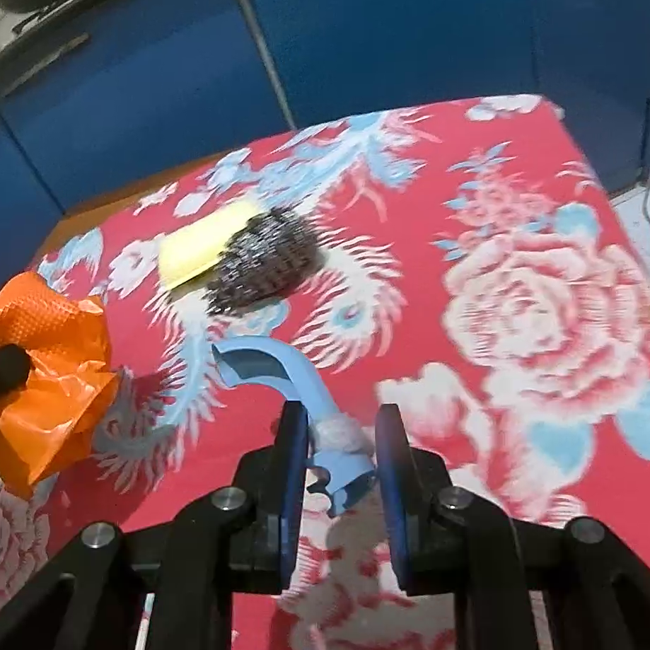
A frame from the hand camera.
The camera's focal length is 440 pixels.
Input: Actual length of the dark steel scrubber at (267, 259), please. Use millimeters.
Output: 64 millimeters
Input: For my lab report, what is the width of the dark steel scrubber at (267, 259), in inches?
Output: 1.6 inches
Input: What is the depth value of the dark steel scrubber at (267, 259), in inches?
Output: 9.0 inches
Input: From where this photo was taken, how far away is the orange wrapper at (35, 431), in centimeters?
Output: 14.3 centimeters
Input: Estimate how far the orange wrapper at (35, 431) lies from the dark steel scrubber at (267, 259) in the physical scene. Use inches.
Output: 5.7 inches
